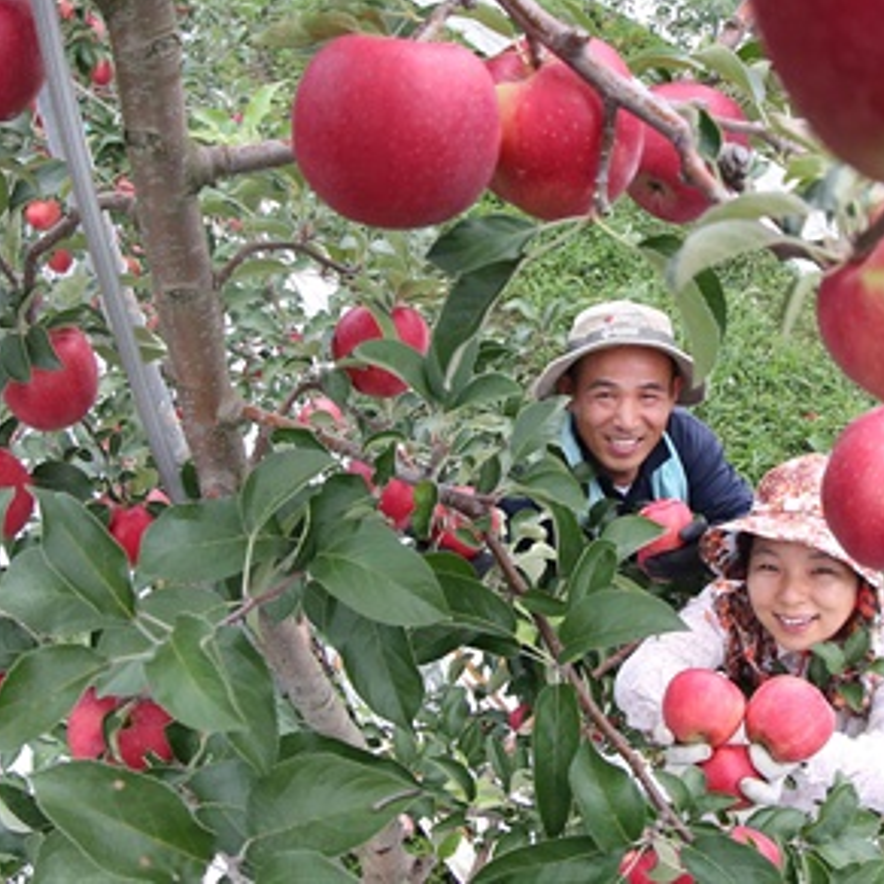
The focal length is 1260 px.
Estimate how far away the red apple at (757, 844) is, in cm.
96.7
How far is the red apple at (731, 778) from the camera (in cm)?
143.5
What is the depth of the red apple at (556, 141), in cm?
62.0
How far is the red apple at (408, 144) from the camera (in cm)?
60.0
